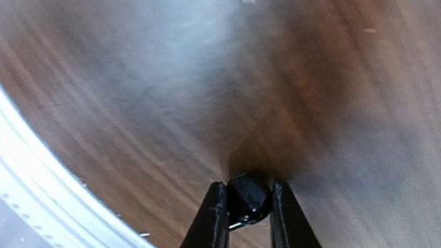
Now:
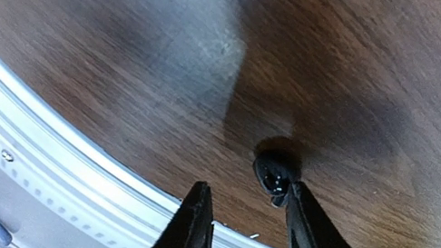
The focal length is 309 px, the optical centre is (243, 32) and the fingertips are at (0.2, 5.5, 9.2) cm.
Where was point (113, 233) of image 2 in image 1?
[40, 219]
